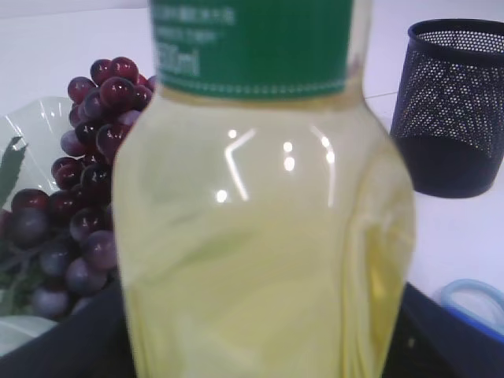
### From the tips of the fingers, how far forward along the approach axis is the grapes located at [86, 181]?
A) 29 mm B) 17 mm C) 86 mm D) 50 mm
C)

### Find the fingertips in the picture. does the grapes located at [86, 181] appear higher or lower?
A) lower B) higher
B)

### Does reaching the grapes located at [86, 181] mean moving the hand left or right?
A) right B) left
B)

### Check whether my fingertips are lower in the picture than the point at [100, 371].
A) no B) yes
A)

